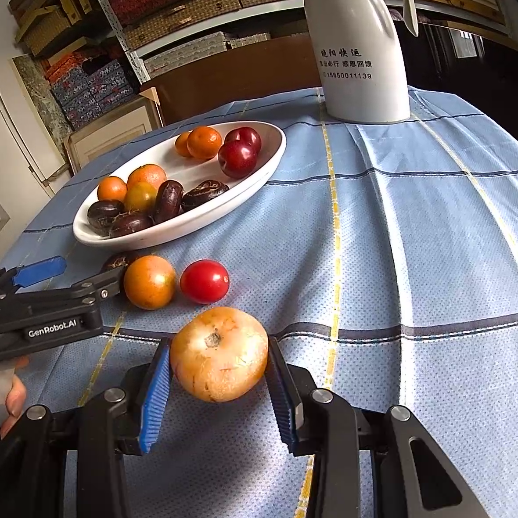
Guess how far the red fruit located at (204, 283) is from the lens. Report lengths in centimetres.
16.5 cm
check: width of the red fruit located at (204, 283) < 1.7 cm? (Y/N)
N
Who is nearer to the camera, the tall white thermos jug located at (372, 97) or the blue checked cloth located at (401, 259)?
the blue checked cloth
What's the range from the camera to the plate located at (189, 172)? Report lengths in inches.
12.8 in
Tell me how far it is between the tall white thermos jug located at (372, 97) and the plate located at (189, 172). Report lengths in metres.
0.274 m
